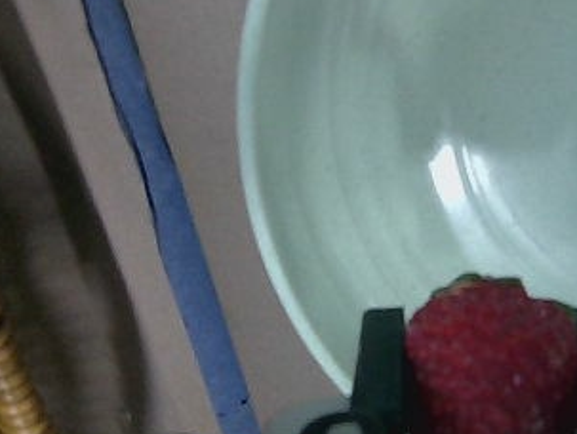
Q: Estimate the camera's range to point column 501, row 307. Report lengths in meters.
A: 0.143
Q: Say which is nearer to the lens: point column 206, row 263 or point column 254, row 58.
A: point column 254, row 58
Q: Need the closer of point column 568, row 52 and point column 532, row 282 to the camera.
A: point column 568, row 52
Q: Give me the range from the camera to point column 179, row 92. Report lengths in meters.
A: 0.188
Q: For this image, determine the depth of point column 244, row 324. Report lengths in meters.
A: 0.218
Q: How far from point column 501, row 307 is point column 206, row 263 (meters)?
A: 0.085
